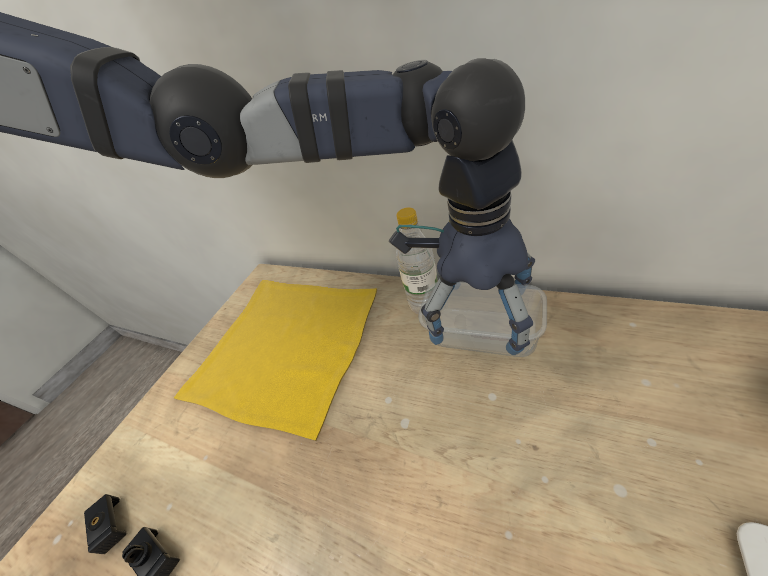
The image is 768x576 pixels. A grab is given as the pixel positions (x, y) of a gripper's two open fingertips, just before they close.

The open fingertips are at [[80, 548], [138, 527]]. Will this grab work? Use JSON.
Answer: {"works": true}

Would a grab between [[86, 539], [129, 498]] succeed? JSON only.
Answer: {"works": true}

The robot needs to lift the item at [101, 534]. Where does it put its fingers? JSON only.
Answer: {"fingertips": [[83, 548], [135, 507]]}

